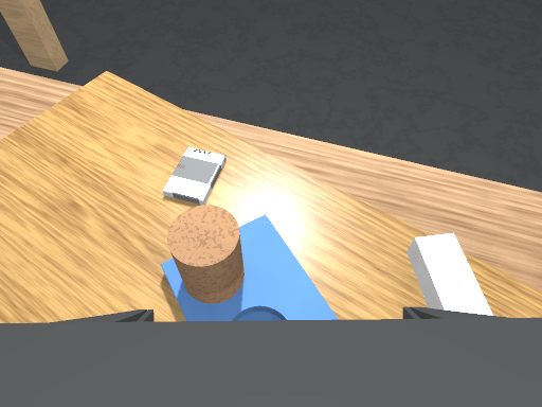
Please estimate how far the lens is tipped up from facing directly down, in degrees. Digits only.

36

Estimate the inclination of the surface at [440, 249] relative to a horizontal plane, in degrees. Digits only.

0

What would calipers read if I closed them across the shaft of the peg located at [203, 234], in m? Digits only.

0.040

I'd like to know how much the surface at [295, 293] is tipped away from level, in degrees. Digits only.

0

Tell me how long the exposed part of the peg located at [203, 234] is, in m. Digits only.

0.052

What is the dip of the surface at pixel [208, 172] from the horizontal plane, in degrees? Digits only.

0

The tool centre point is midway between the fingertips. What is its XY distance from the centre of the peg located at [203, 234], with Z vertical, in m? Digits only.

0.071

